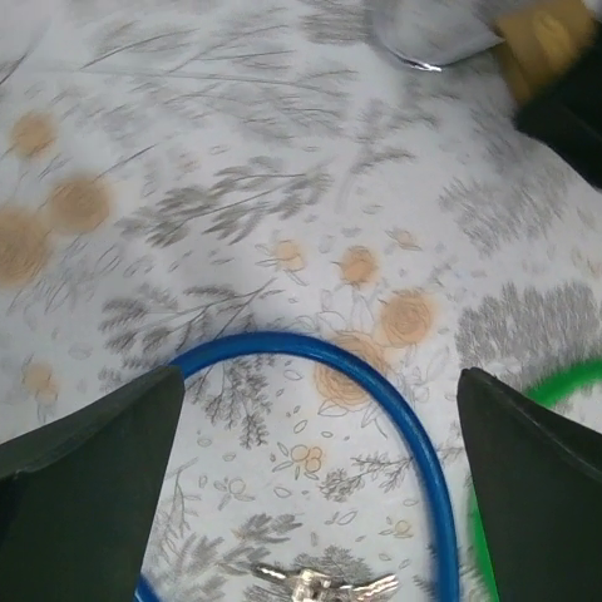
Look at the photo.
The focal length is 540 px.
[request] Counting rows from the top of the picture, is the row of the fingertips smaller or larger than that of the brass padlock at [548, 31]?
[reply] larger
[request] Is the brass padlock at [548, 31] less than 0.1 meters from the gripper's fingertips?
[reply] no
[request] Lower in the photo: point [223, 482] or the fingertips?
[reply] point [223, 482]
